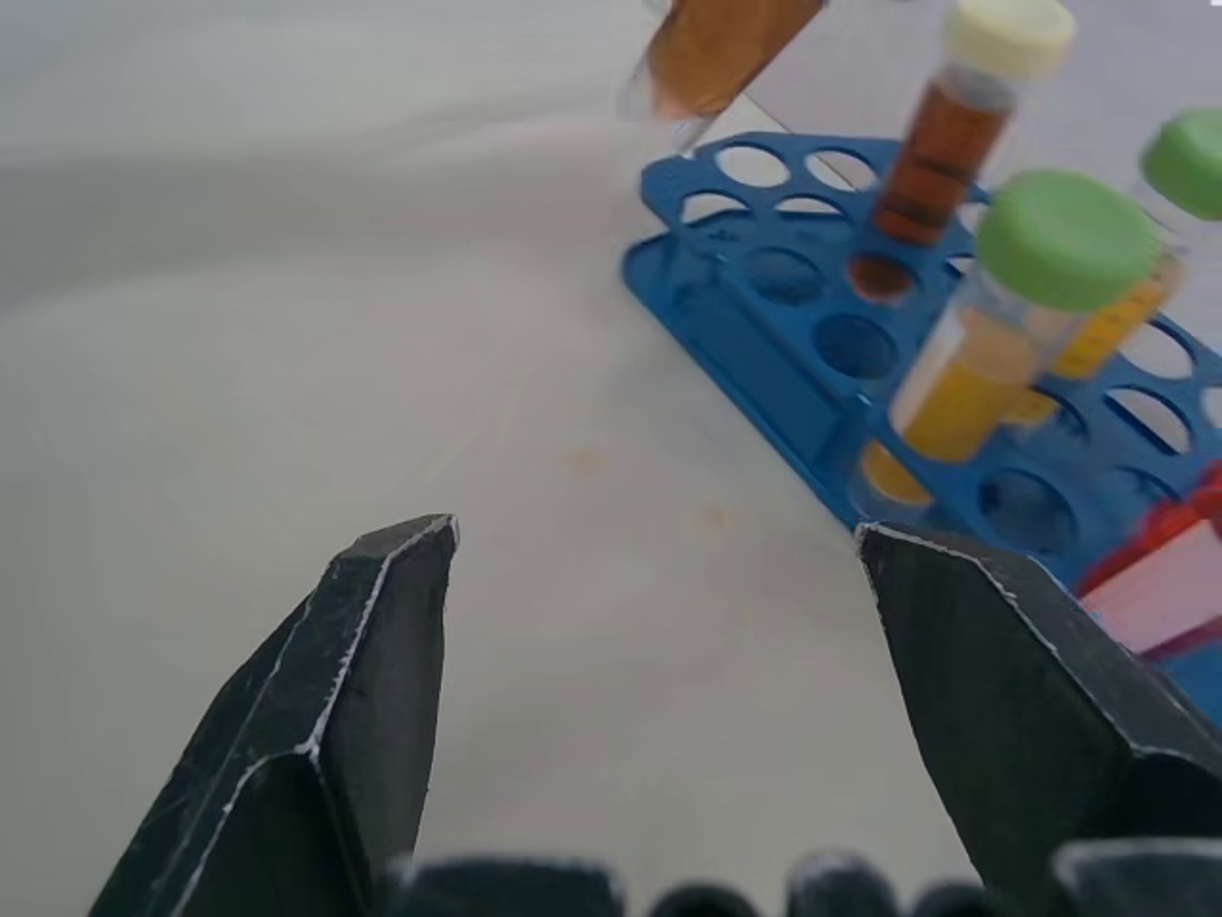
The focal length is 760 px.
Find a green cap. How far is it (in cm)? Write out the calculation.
Position in the image: (1066, 243)
Endpoints: (992, 205), (1138, 278)
Apparent size = sqrt((1138 - 992)^2 + (278 - 205)^2) = 163 px
Real size ≈ 3.4 cm
Depth = focal length * real size / apparent size = 760 * 3.4 / 163 = 15.9 cm
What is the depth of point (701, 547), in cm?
24.8
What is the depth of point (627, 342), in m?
0.294
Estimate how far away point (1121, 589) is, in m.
0.186
